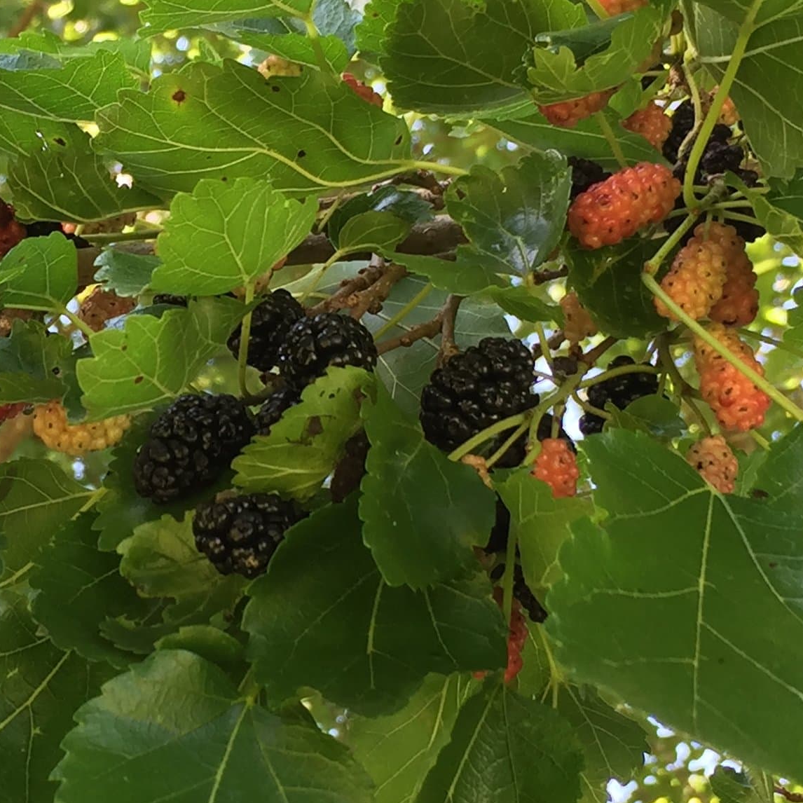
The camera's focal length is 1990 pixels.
what depth is the orange mulberry @ (623, 204) at -> I'd say 0.374m.
Grasp planning: width of the orange mulberry @ (623, 204)? -> It measures about 0.012m.
Work out how long the orange mulberry @ (623, 204) is. -> I'd put the orange mulberry @ (623, 204) at 0.022m.
